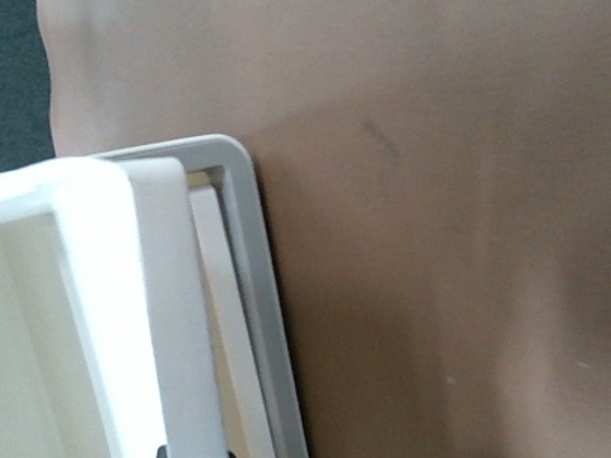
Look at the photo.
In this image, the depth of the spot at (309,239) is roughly 9 in.
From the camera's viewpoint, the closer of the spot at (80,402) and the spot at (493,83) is the spot at (493,83).
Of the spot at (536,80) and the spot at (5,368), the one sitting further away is the spot at (5,368).
